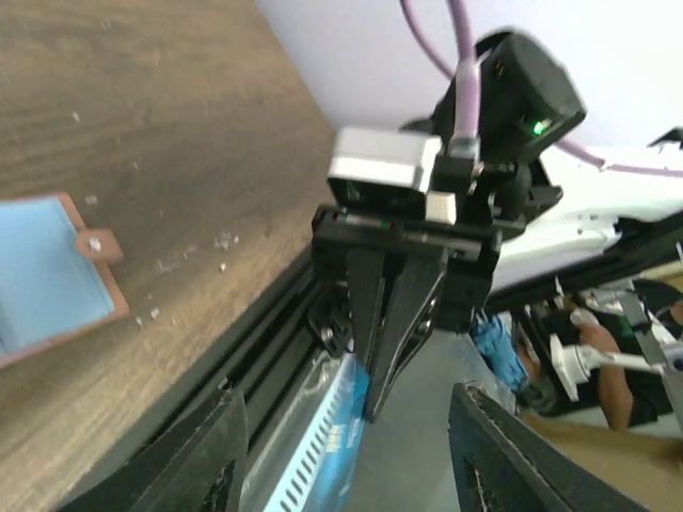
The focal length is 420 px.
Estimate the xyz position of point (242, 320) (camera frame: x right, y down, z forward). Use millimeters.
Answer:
(-103, 61, 418)

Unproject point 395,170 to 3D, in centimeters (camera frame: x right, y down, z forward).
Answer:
(1.9, -3.5, 16.2)

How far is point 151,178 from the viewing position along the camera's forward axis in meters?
0.392

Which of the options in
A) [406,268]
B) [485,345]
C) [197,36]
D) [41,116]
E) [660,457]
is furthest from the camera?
[660,457]

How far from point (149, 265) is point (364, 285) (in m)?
0.232

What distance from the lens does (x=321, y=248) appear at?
0.773ft

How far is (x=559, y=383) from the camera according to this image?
134.2cm

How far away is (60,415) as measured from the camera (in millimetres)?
267

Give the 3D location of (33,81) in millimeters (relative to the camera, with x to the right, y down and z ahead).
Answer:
(-253, -144, 335)

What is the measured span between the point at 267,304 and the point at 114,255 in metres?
0.173

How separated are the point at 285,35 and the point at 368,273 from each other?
2.217ft

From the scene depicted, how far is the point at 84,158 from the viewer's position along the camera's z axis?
345 mm

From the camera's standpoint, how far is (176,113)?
1.468 feet

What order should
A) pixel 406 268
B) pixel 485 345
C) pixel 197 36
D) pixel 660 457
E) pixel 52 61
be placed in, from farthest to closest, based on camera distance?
pixel 660 457, pixel 485 345, pixel 197 36, pixel 52 61, pixel 406 268

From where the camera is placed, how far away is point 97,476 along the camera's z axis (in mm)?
271

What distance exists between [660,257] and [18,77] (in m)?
0.768

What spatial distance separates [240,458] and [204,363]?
287 mm

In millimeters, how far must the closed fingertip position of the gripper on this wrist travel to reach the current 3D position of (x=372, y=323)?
103

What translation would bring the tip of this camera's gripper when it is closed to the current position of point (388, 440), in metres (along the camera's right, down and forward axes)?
(0.055, 0.197, 0.440)

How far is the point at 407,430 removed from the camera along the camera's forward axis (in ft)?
1.884

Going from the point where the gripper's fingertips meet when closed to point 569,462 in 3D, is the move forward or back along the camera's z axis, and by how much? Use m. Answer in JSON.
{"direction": "back", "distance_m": 0.035}

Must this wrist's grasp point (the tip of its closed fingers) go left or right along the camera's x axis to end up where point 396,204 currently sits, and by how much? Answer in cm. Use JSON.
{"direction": "right", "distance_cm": 2.3}

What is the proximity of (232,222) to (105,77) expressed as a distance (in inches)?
7.08

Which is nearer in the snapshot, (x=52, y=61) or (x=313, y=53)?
(x=52, y=61)

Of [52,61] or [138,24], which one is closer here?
[52,61]

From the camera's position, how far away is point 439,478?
59.4cm
